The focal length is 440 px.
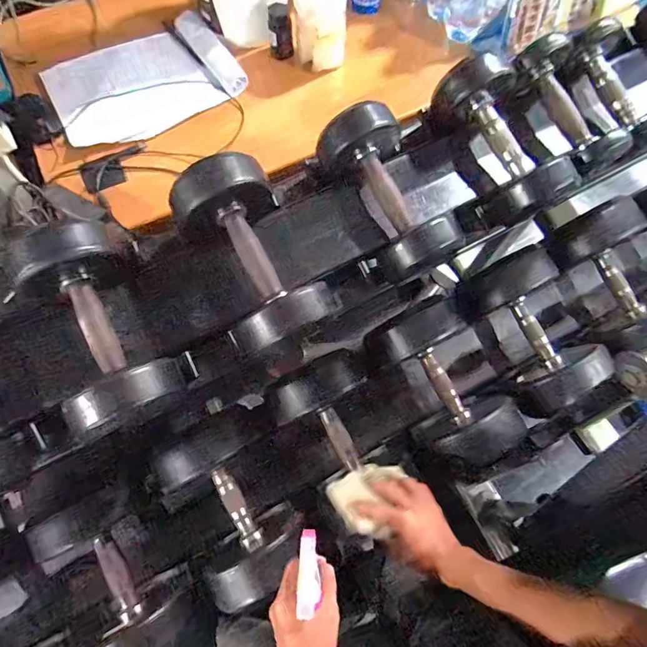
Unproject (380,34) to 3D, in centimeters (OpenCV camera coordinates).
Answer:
(11.9, -60.1, 90.3)

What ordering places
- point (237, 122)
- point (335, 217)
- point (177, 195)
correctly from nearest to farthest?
point (177, 195) → point (335, 217) → point (237, 122)

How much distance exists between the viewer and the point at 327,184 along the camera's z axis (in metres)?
0.640

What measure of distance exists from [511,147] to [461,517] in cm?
99.3

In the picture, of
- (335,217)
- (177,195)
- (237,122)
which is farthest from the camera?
(237,122)

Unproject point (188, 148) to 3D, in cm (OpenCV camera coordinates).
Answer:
(-24.6, -32.0, 79.5)

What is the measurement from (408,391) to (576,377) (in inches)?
12.13

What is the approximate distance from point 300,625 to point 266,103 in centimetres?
82.3

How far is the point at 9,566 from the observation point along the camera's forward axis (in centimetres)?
75.2

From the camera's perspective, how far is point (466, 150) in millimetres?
687

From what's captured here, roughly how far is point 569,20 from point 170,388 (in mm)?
1031

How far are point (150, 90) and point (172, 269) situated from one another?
44.2 centimetres

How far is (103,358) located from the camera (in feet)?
1.766

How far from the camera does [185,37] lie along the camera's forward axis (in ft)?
2.835

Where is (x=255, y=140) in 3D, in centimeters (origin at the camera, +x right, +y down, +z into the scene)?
(-13.3, -35.6, 84.6)

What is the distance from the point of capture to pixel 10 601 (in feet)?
2.411

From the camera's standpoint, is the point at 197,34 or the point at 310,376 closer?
the point at 310,376

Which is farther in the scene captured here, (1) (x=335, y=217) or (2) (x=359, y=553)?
(2) (x=359, y=553)

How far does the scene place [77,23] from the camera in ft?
2.972

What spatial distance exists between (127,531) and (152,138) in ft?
2.340

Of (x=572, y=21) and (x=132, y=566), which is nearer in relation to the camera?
(x=132, y=566)

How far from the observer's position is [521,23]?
2.647 feet

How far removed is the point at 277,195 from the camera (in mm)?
679
